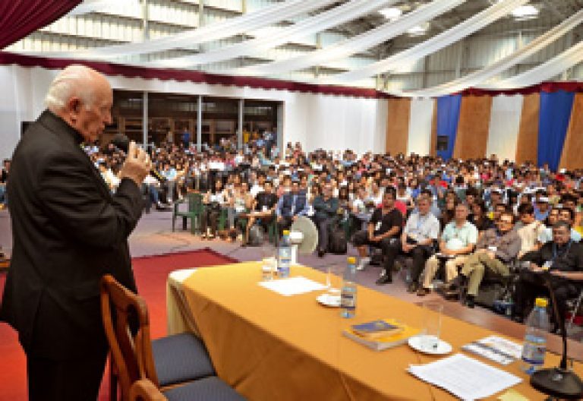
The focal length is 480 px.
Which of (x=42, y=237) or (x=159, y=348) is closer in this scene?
(x=42, y=237)

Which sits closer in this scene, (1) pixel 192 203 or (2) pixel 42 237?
(2) pixel 42 237

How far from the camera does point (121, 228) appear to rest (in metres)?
1.51

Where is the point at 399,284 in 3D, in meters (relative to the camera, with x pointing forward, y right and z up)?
(5.45, 1.23, -0.95)

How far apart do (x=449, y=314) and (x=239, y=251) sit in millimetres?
4543

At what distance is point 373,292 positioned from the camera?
2.64m

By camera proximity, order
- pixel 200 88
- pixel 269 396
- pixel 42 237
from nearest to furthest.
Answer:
1. pixel 42 237
2. pixel 269 396
3. pixel 200 88

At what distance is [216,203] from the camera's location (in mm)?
7781

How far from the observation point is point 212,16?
14.8 m

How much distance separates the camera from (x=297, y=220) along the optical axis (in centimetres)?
646

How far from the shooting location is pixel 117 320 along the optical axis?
5.13 ft

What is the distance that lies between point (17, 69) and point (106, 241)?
1162 centimetres

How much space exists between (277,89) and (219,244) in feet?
29.5

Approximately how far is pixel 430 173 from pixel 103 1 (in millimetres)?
7251

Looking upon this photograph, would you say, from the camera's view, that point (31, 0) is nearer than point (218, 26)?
Yes

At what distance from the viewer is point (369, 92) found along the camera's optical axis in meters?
17.2

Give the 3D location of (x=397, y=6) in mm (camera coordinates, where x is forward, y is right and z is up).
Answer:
(15398, 3395, 6219)

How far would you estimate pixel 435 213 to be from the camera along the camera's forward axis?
6.72 metres

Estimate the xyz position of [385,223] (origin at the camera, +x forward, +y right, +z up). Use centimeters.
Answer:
(581, 113, -28)

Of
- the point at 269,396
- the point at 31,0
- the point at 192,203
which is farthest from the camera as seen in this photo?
the point at 192,203

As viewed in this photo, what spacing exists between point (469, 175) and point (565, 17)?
736 centimetres

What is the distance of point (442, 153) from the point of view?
16531mm

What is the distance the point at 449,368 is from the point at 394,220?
4.08 meters
